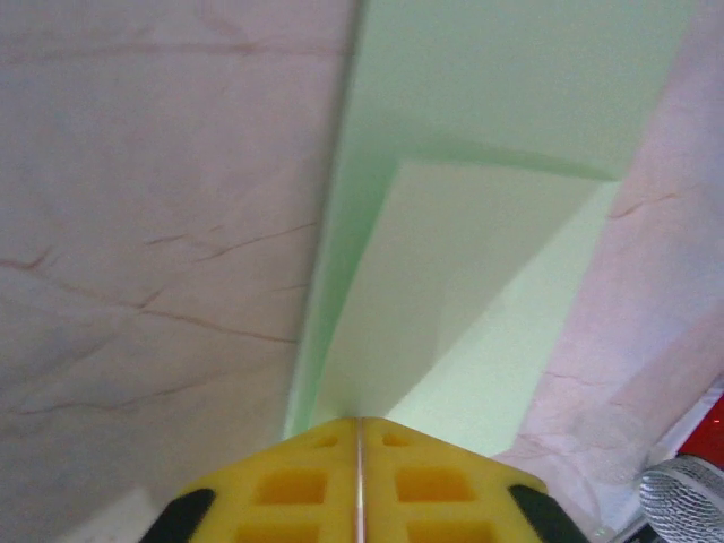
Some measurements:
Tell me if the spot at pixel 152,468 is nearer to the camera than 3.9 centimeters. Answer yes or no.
No.
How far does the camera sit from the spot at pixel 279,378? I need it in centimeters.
8.6 centimeters, roughly.
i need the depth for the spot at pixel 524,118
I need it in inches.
It's 3.7 inches away.
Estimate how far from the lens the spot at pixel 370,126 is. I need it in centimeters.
Close to 7.4 centimeters.
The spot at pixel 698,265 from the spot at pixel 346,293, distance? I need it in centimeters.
Estimated: 18.3 centimeters.
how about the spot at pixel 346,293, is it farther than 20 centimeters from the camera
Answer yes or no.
No.
